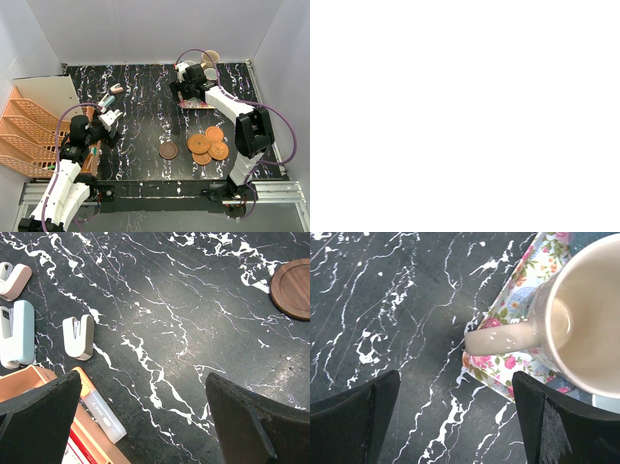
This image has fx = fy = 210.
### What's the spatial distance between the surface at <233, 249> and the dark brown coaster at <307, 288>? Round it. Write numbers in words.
Twelve centimetres

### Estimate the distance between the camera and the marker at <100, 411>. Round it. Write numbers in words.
Twenty-seven centimetres

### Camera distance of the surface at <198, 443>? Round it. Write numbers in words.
Twenty-six centimetres

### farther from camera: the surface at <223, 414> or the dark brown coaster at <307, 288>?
The dark brown coaster at <307, 288>

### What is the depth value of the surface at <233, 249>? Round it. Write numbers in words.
Thirty-two centimetres

